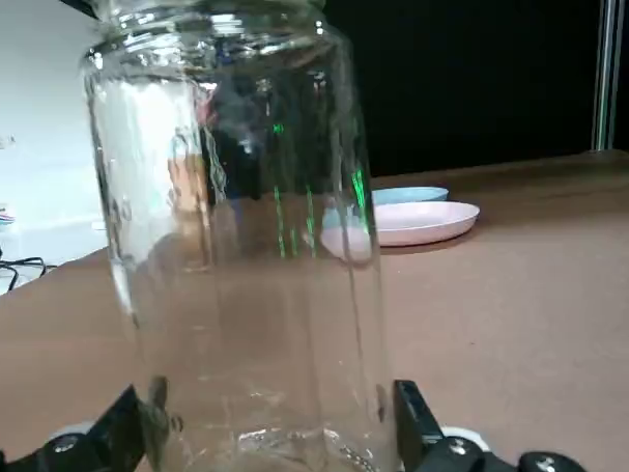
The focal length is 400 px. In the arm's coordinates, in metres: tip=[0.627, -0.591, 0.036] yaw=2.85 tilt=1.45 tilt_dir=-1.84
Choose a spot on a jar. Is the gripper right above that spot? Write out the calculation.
Jar: pixel (227, 118)
Where the gripper would land: (291, 460)
Error right in the picture ≈ 0.004 m
Error up in the picture ≈ -0.035 m, after correcting for the viewing angle (in raw pixels, the point is above the landing spot)
Picture right, in the arm's axes = (cos(yaw), sin(yaw)) = (cos(2.85), sin(2.85)) = (-0.958, 0.287)
Picture up, in the arm's axes = (-sin(yaw), cos(yaw)) = (-0.287, -0.958)
Move = error right × picture right + error up × picture up = 0.004 × (-0.958, 0.287) + (-0.035) × (-0.287, -0.958) = (0.006, 0.035) m
New position = tip + move = (0.627, -0.591) + (0.006, 0.035) = (0.633, -0.556) m
Distance to move = √(0.006² + 0.035²) = 0.036 m
Lined up (within 0.02 m)? 0.036 ≥ 0.02, so no
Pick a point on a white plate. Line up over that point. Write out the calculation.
White plate: pixel (416, 218)
Where the gripper would land: (291, 460)
Error right in the picture ≈ 0.158 m
Error up in the picture ≈ 0.407 m
Picture right, in the arm's axes = (cos(yaw), sin(yaw)) = (cos(2.85), sin(2.85)) = (-0.958, 0.287)
Picture up, in the arm's axes = (-sin(yaw), cos(yaw)) = (-0.287, -0.958)
Move = error right × picture right + error up × picture up = 0.158 × (-0.958, 0.287) + 0.407 × (-0.287, -0.958) = (-0.268, -0.345) m
New position = tip + move = (0.627, -0.591) + (-0.268, -0.345) = (0.359, -0.936) m
Distance to move = √((-0.268)² + (-0.345)²) = 0.437 m
Lined up before moving (within 0.02 m)? 0.437 ≥ 0.02, so no
